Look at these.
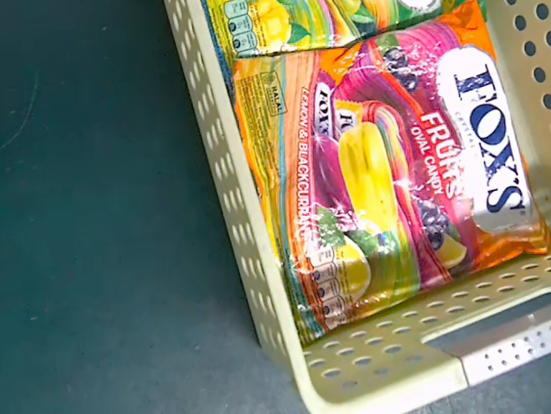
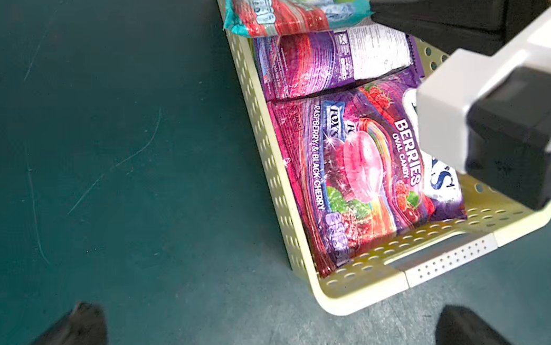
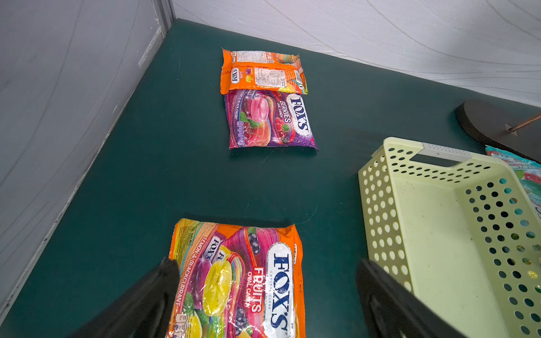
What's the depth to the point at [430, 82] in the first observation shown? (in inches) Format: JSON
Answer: {"result_in": 12.1}
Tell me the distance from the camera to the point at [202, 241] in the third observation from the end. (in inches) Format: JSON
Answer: {"result_in": 11.4}
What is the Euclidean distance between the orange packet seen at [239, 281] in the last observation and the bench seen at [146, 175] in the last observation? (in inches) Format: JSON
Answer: {"result_in": 7.6}
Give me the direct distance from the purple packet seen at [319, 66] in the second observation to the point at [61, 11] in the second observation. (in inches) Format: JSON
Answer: {"result_in": 9.0}
